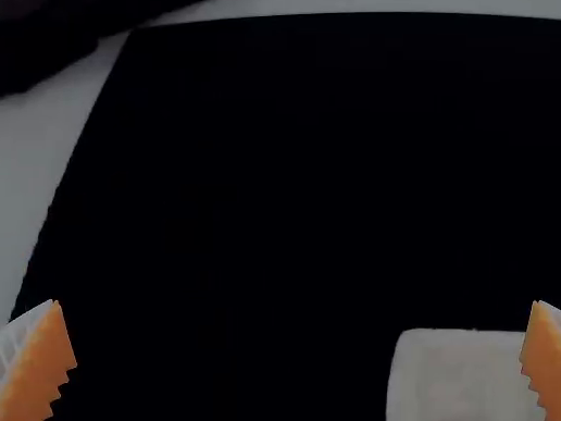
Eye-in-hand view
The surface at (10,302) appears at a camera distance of 17 inches.
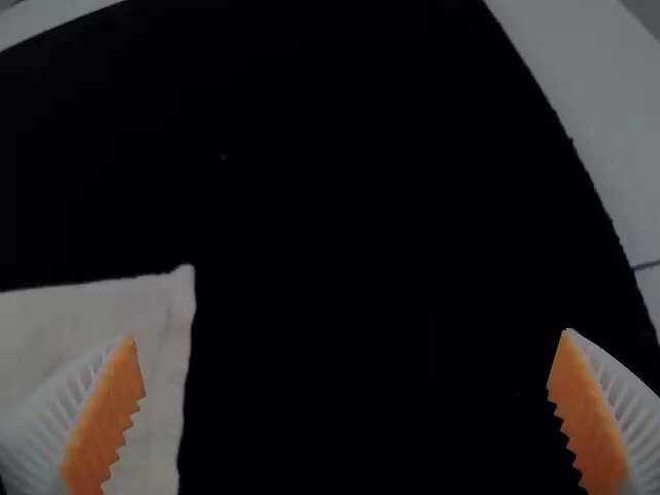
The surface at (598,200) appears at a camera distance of 13 inches.
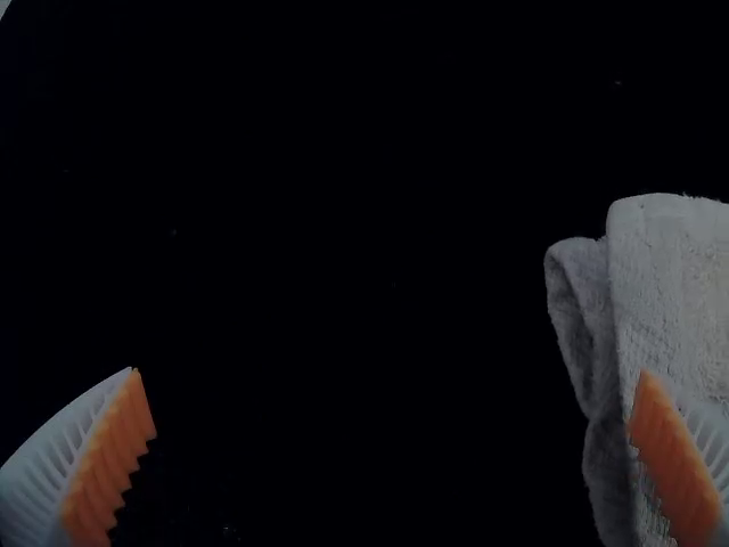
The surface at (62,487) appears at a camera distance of 3 inches.
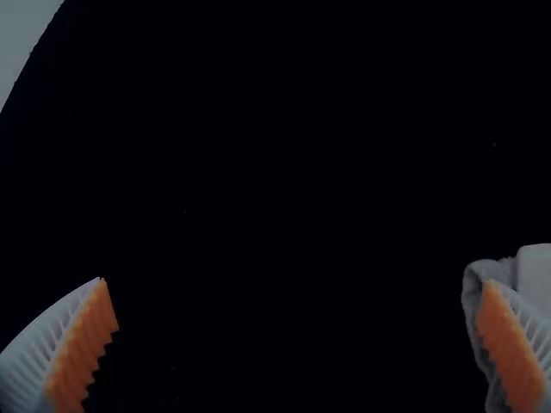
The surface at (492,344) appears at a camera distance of 5 inches.
